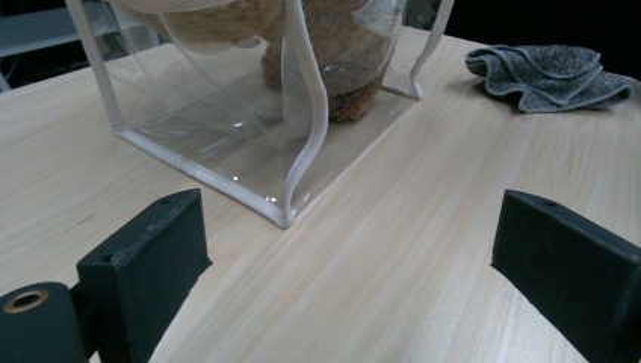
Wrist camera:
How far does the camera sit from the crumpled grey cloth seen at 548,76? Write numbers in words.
Thirty-seven centimetres.
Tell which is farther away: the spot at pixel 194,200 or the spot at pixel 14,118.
The spot at pixel 14,118.
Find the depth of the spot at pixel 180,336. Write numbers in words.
Seventeen centimetres.
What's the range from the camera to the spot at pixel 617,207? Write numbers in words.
Twenty-six centimetres.
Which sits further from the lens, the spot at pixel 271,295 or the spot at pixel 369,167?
The spot at pixel 369,167.
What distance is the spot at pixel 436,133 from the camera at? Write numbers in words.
Thirty-three centimetres.
